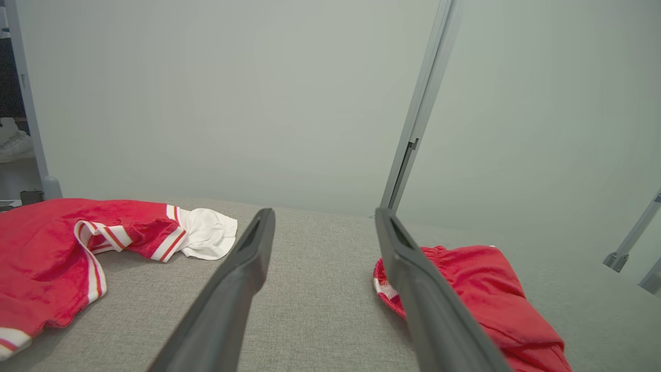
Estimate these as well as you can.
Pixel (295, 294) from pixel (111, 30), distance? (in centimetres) 70.5
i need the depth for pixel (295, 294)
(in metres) 0.273
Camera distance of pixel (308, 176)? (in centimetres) 73.0
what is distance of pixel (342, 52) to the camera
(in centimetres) 62.1
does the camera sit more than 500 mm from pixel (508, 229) yes
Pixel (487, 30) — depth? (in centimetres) 63.3
